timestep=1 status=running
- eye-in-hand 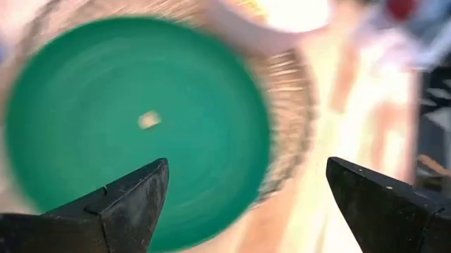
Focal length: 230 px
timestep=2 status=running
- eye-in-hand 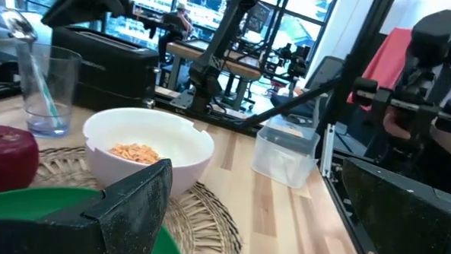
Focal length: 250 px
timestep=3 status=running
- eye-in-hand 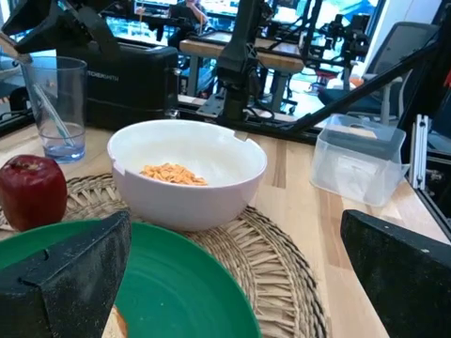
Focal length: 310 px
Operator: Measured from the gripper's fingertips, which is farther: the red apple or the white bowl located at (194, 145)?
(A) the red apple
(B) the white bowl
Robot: B
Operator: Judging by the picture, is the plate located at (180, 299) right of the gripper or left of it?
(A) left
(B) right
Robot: A
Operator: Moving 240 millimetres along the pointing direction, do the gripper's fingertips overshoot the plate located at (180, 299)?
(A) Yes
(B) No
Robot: A
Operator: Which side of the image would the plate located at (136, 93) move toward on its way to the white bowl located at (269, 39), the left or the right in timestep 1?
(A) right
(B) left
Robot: A
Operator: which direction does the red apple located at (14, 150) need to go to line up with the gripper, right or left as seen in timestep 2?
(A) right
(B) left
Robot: A
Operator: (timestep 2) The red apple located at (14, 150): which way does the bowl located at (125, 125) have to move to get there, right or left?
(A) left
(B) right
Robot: A
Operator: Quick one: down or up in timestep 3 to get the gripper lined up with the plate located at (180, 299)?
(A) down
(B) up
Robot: A
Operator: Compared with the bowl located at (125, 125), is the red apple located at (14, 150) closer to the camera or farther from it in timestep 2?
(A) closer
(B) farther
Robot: A
